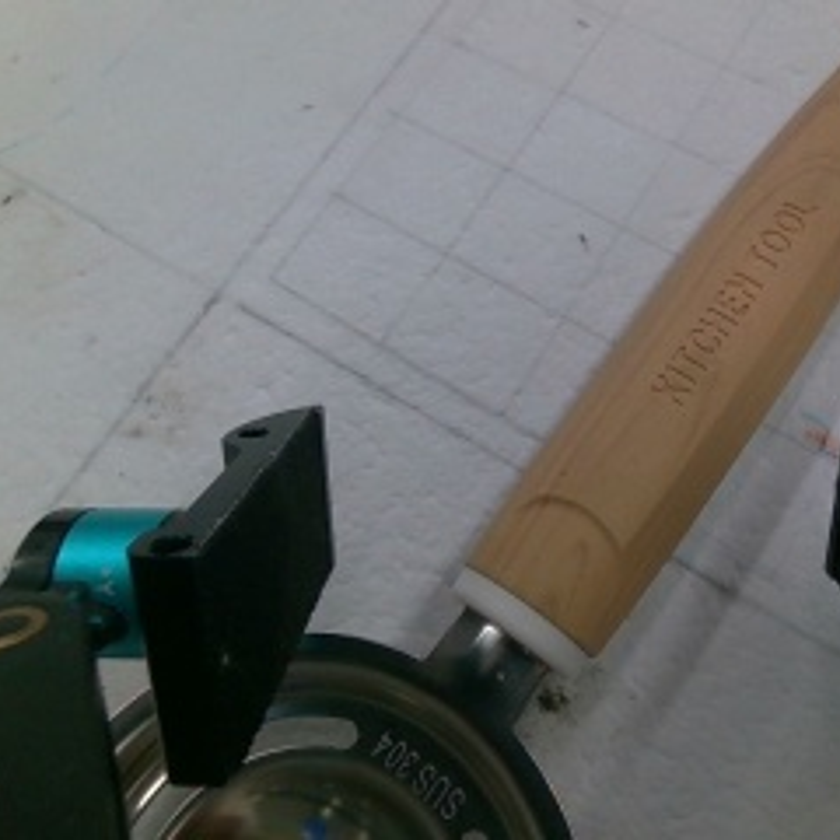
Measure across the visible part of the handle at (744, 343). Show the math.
True span ≈ 2.3 cm
Opposite edges: (660, 285), (793, 377)
Span in pixels = √((793 − 660)² + (377 − 285)²) = 162 px
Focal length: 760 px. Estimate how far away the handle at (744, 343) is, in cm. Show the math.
Distance from the camera = focal length × true span ÷ span in pixels = 760 × 2.3 ÷ 162 = 10.8 cm
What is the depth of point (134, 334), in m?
0.13
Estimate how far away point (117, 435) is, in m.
0.12
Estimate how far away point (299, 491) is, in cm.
8.6
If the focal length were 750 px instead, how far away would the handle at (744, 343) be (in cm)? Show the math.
Distance from the camera = focal length × true span ÷ span in pixels = 750 × 2.3 ÷ 162 = 10.6 cm
